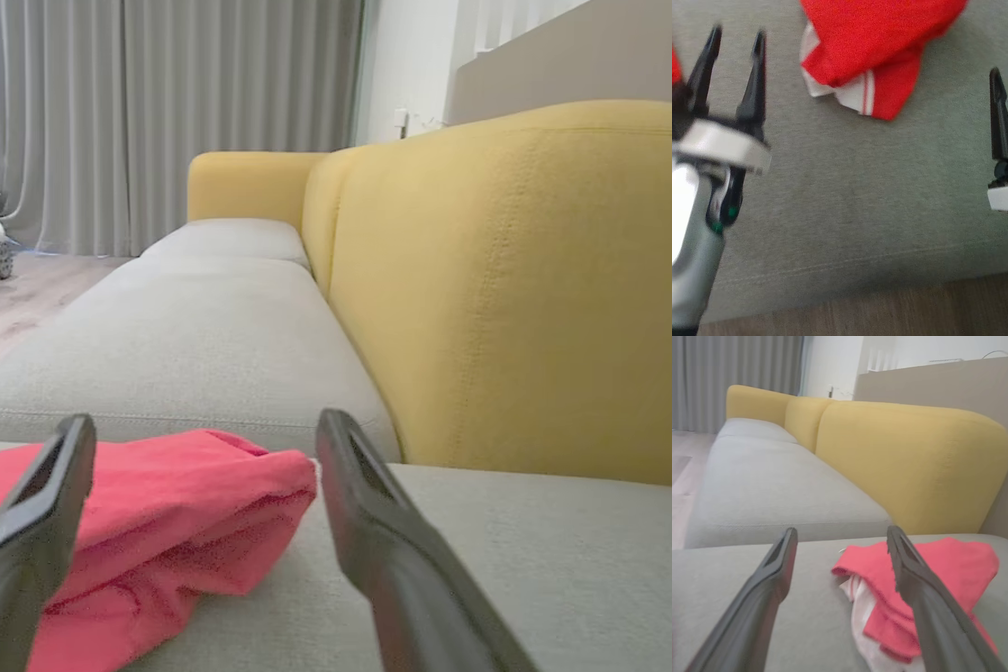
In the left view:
Distance of the garment seen at (174, 493) from the lens? No need to be exact.
0.2 metres

depth from camera for the spot at (258, 177)
A. 1.9 metres B. 2.8 metres
B

Compared with the spot at (174, 578), is the spot at (45, 260) closer to the camera?
A. Yes B. No
B

